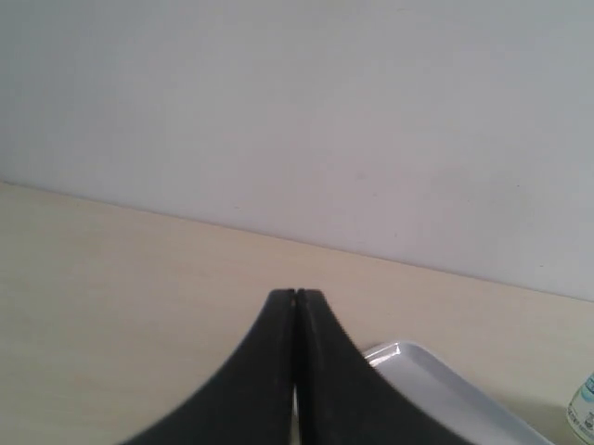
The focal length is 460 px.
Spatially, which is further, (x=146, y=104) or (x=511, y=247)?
(x=511, y=247)

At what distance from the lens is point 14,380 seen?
365mm

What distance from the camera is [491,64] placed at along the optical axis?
0.597 metres

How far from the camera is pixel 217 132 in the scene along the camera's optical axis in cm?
63.8

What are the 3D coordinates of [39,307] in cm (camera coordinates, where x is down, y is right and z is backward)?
(10.2, -24.7, -44.6)

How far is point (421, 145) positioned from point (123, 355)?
460mm

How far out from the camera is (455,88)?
0.611 meters

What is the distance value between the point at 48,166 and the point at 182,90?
0.229 m

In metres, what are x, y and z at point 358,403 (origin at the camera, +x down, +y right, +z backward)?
(0.030, 0.009, -0.069)

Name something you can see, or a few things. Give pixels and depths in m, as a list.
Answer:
- tray (436, 389): 0.470 m

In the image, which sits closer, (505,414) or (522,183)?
(505,414)

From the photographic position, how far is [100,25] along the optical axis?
0.578 meters

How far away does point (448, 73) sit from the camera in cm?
60.3

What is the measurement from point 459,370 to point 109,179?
525 mm

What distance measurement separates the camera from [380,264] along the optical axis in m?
0.706

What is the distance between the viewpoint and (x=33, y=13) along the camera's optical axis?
57.3 centimetres

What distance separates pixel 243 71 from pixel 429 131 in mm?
266

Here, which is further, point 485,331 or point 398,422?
point 485,331
